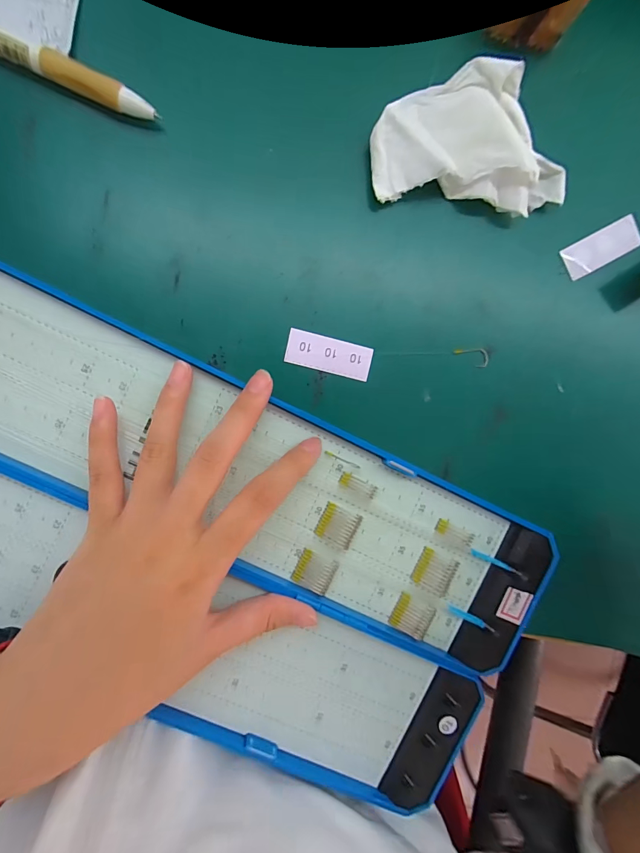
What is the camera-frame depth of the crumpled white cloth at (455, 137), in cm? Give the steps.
Edge pixels: (370, 171), (566, 171)
Real size parallel to the image plane: about 10.0 cm
Size in the image = 566 - 370 = 196 px
Focal length: about 370 px
Distance from the camera = focal length * real size / size in the image = 370 * 10.0 / 196 = 18.9 cm
